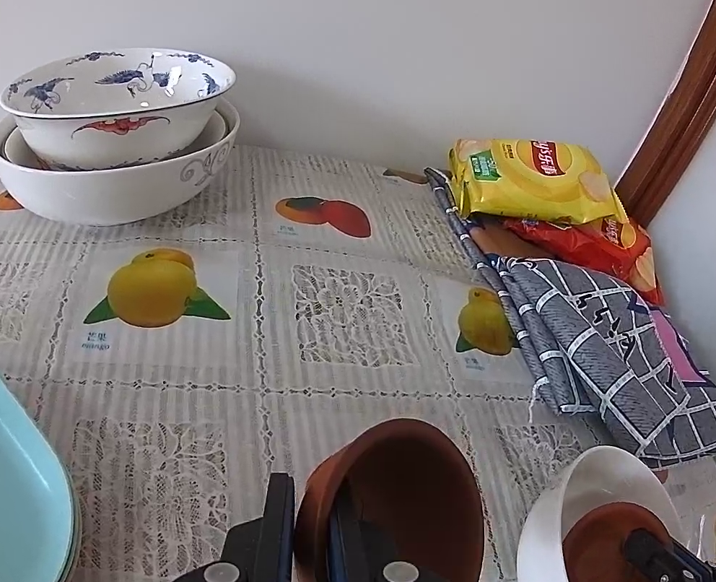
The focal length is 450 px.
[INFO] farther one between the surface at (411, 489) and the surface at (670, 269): surface at (670, 269)
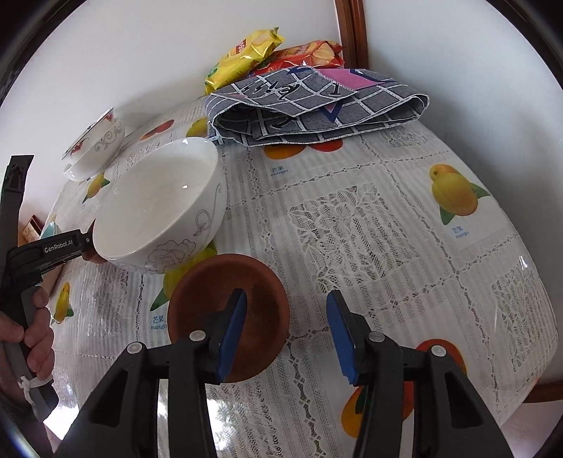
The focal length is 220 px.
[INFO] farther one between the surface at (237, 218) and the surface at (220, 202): surface at (237, 218)
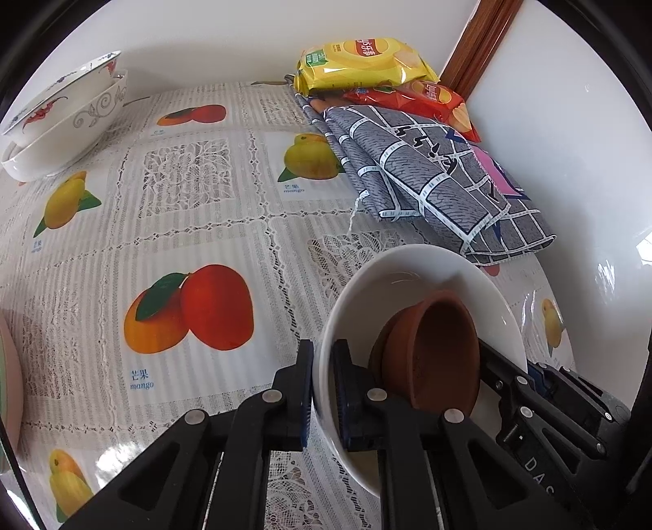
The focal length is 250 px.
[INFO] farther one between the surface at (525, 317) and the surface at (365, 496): surface at (525, 317)
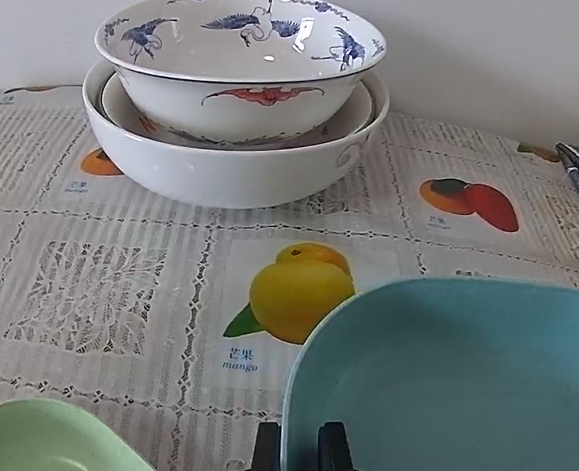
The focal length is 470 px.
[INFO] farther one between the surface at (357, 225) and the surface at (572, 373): surface at (357, 225)
